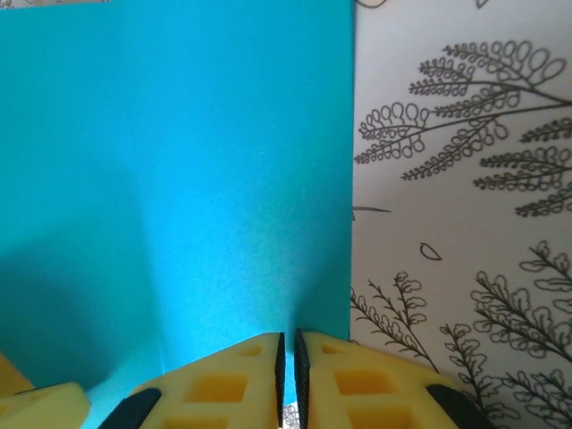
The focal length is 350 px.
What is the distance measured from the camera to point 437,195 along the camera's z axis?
0.199ft

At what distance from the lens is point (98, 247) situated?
4.72 inches

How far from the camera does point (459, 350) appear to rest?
0.065 metres

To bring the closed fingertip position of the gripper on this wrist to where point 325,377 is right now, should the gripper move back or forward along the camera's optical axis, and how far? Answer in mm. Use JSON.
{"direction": "back", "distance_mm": 27}

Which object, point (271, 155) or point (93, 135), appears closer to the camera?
point (271, 155)

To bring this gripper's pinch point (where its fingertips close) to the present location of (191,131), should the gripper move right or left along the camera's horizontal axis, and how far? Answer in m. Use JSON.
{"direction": "left", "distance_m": 0.028}

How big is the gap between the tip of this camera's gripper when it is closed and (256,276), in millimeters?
21

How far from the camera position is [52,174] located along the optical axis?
10.5cm

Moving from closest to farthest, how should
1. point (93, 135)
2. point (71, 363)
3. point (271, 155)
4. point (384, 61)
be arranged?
1. point (384, 61)
2. point (271, 155)
3. point (93, 135)
4. point (71, 363)

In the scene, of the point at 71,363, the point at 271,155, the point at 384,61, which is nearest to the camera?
the point at 384,61

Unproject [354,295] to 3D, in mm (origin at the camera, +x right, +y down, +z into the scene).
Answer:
(15, 18, 78)

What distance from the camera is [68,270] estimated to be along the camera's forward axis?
0.117 meters

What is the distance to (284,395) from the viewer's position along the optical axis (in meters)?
0.101

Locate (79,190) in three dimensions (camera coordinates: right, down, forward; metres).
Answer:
(-0.067, -0.007, 0.111)

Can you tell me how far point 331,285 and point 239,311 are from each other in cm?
3.7

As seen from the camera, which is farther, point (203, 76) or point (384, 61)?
point (203, 76)

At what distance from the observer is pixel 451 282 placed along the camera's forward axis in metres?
0.063

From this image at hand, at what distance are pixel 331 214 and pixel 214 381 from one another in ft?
0.139

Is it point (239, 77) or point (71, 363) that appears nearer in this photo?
point (239, 77)

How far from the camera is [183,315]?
0.127 metres

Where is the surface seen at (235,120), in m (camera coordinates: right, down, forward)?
(-0.013, -0.023, 0.087)

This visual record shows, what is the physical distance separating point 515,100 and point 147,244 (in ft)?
0.384

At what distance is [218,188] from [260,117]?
26 millimetres

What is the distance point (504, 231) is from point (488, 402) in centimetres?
3.3

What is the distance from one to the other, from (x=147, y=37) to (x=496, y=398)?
120 mm

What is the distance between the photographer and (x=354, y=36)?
6.4cm

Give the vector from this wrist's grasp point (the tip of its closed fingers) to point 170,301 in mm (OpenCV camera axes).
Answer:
(-45, -3, 37)
